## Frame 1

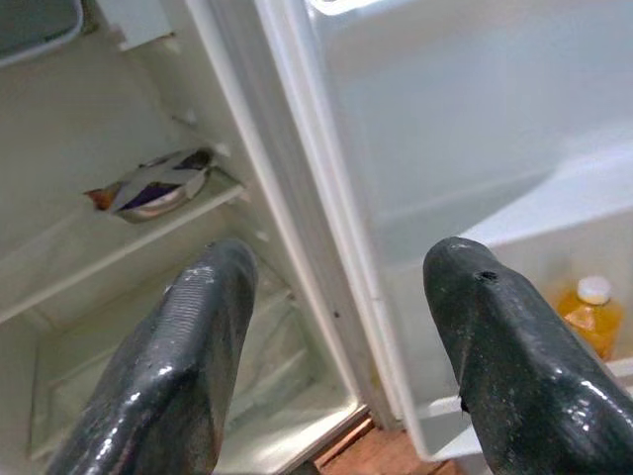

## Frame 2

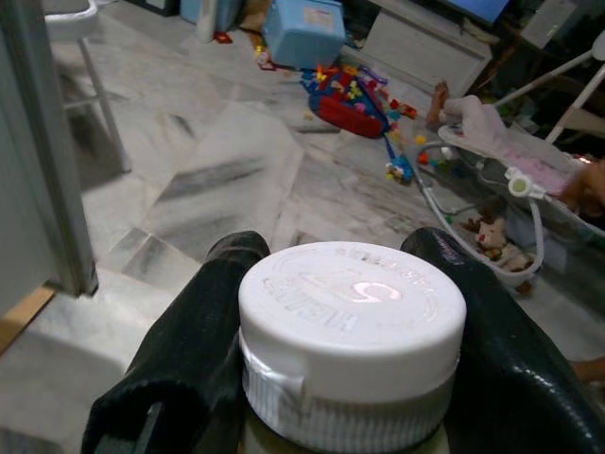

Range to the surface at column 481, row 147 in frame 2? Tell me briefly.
120.3 centimeters, roughly.
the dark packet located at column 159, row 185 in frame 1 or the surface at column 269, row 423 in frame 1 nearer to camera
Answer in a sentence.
That would be the dark packet located at column 159, row 185 in frame 1.
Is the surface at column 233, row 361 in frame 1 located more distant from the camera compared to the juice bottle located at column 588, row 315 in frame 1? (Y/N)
N.
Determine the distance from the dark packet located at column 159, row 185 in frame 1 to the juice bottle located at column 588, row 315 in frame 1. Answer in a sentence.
My estimate is 51.2 centimeters.
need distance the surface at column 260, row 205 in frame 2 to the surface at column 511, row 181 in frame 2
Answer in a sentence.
I get 76.0 centimeters.
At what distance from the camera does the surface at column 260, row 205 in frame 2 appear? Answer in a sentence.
It's roughly 107.1 centimeters from the lens.
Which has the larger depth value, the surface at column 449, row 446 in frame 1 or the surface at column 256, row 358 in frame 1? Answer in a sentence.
I'd go with the surface at column 256, row 358 in frame 1.
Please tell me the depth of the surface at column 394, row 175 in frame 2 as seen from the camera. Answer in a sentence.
It's 135.9 centimeters away.
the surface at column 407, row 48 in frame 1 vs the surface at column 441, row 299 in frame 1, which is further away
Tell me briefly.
Looks like the surface at column 407, row 48 in frame 1.
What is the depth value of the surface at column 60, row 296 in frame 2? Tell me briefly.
Approximately 76.8 centimeters.
